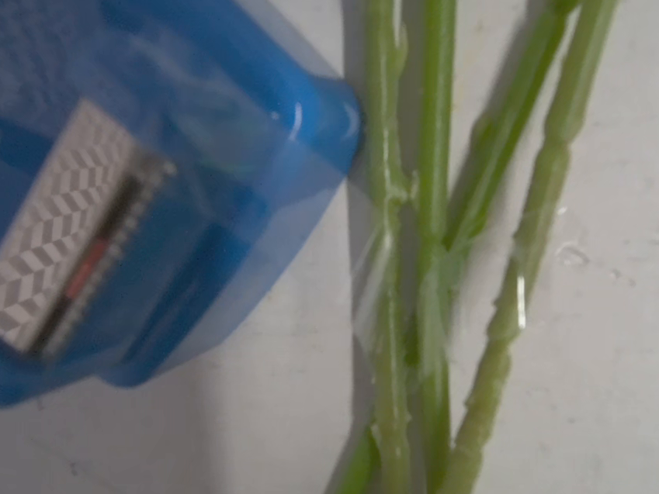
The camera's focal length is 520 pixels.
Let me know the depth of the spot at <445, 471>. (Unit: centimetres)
The spot at <445, 471> sits about 8.5 cm away.
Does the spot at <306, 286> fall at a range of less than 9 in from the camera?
yes
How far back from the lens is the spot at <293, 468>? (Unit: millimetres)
Approximately 96 mm.
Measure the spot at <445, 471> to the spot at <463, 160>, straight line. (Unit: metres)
roughly 0.047 m
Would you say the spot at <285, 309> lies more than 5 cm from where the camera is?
yes
